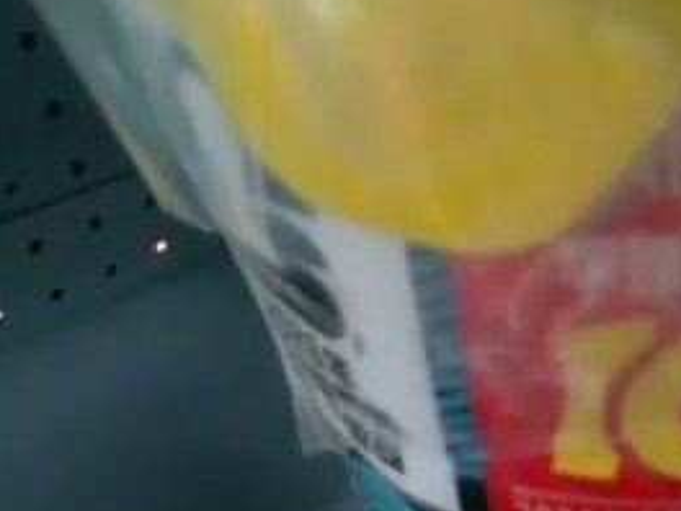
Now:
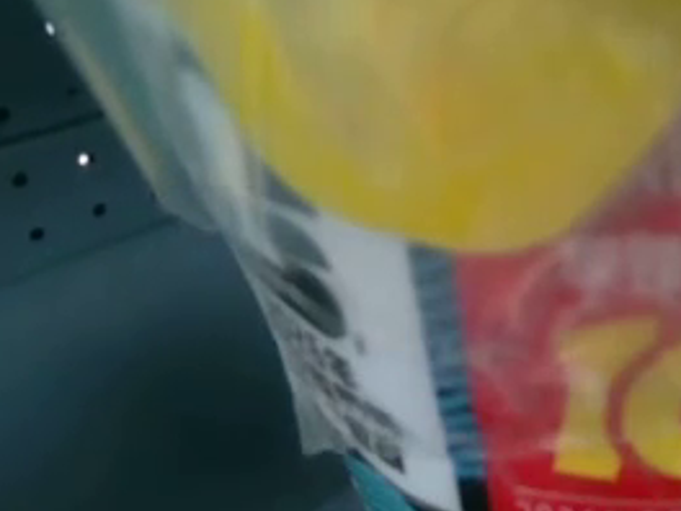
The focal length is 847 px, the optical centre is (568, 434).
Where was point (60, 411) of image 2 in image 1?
[144, 413]
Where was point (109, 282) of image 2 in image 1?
[184, 304]
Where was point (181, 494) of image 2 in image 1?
[248, 478]
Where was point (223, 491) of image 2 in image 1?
[284, 474]
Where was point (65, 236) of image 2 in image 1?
[146, 266]
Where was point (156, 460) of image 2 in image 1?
[226, 451]
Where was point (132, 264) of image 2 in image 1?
[203, 288]
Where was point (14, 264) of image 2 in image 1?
[103, 292]
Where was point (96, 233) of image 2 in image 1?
[172, 263]
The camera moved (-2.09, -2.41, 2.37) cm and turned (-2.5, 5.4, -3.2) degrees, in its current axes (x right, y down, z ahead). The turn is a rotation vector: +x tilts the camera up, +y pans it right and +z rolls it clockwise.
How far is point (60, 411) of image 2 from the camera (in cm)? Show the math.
Same point in image 1: (144, 413)
Lens distortion: small
With the camera's turn undone = (144, 413) rotated by (2.5, -5.4, 3.2) degrees = (41, 346)
Shift in y = 346 - 411 = -65 px
Pixels from centre = 346 - 434 = -88 px
Depth = (focal length * move down - pixels from centre * move ahead) / shift = (847 * (-2.41) - (-88) * 2.37) / (-65) = (-2041.27 - (-208.56)) / (-65) = -1832.71 / (-65) = 28.2 cm
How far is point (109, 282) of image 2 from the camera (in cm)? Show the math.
Same point in image 1: (184, 304)
Lens distortion: small
With the camera's turn undone = (184, 304) rotated by (2.5, -5.4, 3.2) degrees = (89, 234)
Shift in y = 234 - 282 = -48 px
Pixels from centre = 234 - 434 = -200 px
Depth = (focal length * move down - pixels from centre * move ahead) / shift = (847 * (-2.41) - (-200) * 2.37) / (-48) = (-2041.27 - (-474)) / (-48) = -1567.27 / (-48) = 32.7 cm
